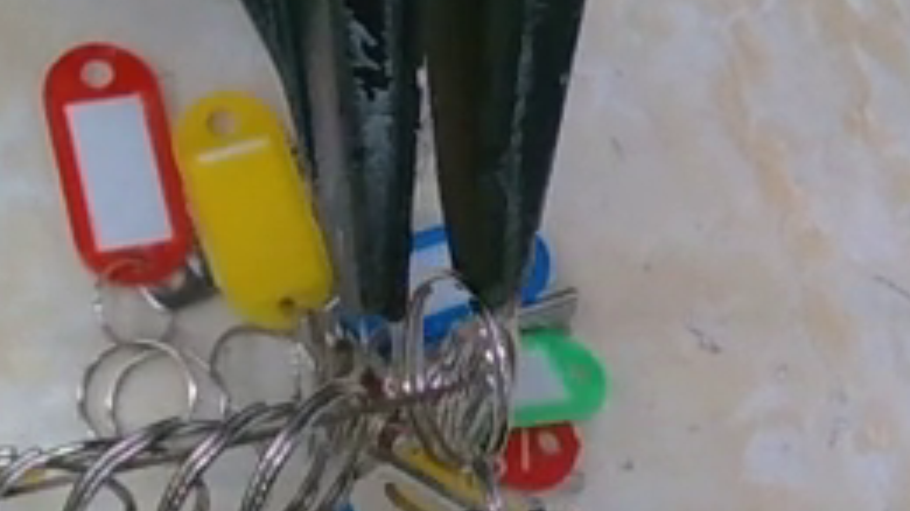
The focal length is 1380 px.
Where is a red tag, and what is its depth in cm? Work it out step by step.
Location: (110, 141)
Opposite edges: (89, 48), (144, 286)
Span in pixels = √((144 − 89)² + (286 − 48)²) = 244 px
Real span ≈ 4.8 cm
Distance from the camera = focal length × real span / span in pixels = 1380 × 4.8 / 244 = 27.1 cm
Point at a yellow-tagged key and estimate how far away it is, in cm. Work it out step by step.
Location: (264, 253)
Opposite edges: (218, 97), (287, 328)
Span in pixels = √((287 − 218)² + (328 − 97)²) = 241 px
Real span ≈ 4.8 cm
Distance from the camera = focal length × real span / span in pixels = 1380 × 4.8 / 241 = 27.5 cm
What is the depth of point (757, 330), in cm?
31.3
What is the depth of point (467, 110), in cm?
14.0
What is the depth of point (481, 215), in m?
0.143
